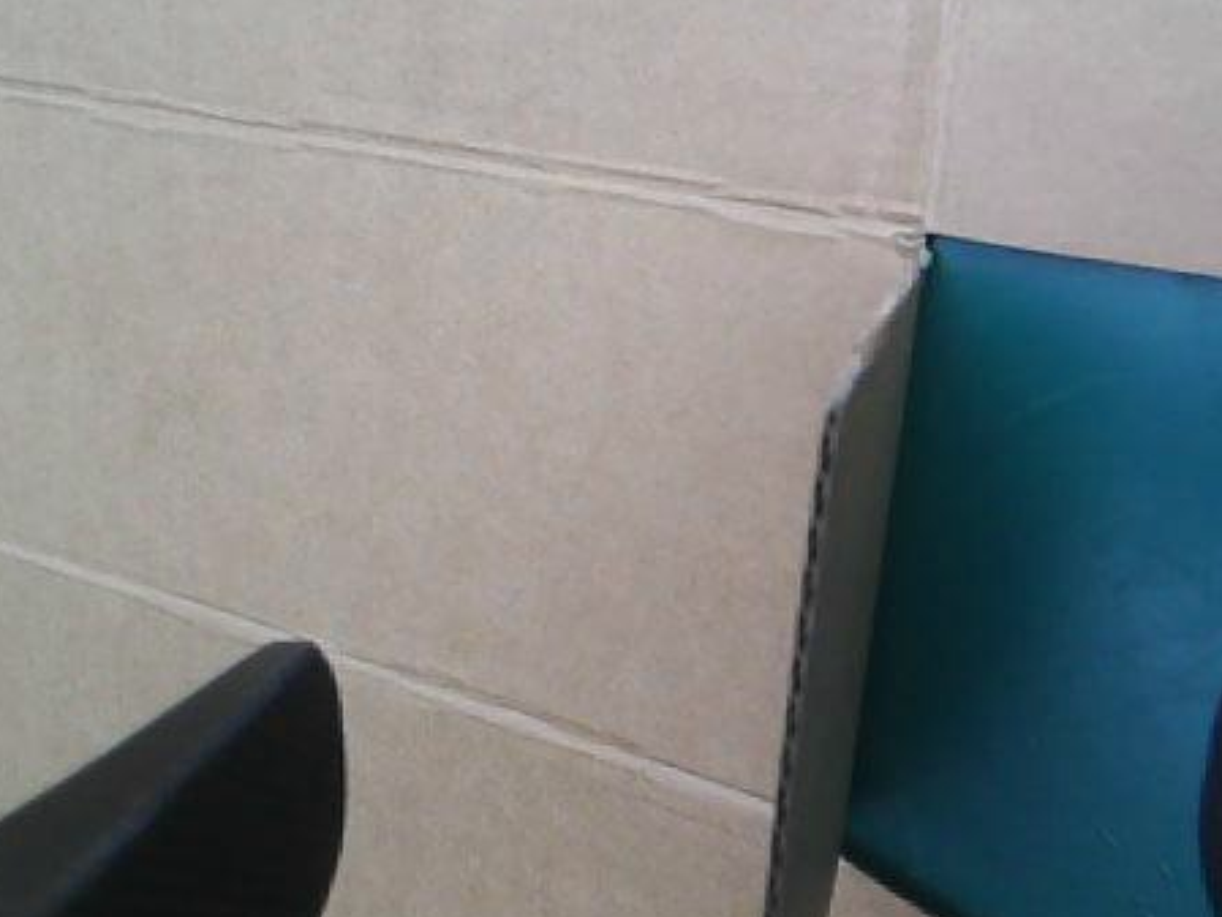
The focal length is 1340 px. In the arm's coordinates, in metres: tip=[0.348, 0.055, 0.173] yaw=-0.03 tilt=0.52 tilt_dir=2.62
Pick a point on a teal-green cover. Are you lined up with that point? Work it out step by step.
Teal-green cover: at (1166, 474)
Spot straight below the gripper: (1043, 539)
Offset right in the picture ≈ 0.018 m
Offset up in the picture ≈ 0.012 m
Picture right, in the arm's axes = (cos(yaw), sin(yaw)) = (cos(-0.03), sin(-0.03)) = (1.000, -0.030)
Picture up, in the arm's axes = (-sin(yaw), cos(yaw)) = (0.030, 1.000)
Move = offset right × picture right + offset up × picture up = 0.018 × (1.000, -0.030) + 0.012 × (0.030, 1.000) = (0.018, 0.011) m
Goal = tip + move = (0.348, 0.055) + (0.018, 0.011) = (0.366, 0.066) m
Length of the move = √(0.018² + 0.011²) = 0.021 m
Lined up (within 0.02 m)? 0.021 ≥ 0.02, so no
